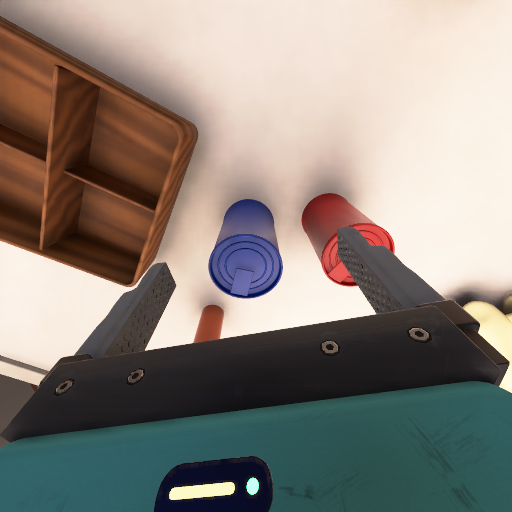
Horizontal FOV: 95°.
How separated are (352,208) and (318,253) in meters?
0.051

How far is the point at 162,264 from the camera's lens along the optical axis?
0.150m

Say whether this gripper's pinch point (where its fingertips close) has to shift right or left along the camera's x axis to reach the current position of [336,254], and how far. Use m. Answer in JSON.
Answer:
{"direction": "right", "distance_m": 0.064}

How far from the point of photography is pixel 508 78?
0.195m

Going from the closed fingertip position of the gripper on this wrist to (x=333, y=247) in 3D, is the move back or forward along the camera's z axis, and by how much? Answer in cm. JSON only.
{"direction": "forward", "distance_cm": 2.1}

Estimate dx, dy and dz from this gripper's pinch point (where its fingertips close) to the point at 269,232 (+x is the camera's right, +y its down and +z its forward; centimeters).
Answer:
(1.3, -2.1, 3.2)

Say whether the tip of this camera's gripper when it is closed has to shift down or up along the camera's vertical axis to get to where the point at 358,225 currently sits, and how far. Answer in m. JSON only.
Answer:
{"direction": "up", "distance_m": 0.023}

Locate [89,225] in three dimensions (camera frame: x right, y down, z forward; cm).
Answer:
(-18.1, -3.3, 25.3)

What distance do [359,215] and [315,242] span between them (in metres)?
0.040

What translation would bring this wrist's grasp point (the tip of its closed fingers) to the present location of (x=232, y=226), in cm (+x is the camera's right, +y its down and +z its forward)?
(-1.6, -2.5, 3.0)

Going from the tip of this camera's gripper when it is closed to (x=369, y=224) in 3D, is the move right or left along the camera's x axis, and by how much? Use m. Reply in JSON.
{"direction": "right", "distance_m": 0.082}

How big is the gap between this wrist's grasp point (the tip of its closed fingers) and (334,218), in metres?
0.080

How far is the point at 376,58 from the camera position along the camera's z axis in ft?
0.620

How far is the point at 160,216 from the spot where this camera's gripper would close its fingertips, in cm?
10.2

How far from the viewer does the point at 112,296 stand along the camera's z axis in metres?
0.304

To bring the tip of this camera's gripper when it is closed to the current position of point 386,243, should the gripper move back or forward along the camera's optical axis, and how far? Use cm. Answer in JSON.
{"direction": "forward", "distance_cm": 2.0}

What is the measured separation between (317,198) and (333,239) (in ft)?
0.281

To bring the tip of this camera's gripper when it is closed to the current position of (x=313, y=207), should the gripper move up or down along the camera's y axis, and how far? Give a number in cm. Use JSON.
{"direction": "up", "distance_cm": 5.0}

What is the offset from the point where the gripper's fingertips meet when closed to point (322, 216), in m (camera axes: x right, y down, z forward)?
(0.060, -0.036, 0.050)

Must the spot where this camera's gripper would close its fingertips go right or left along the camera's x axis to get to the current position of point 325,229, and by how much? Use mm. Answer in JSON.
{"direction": "right", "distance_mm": 58}
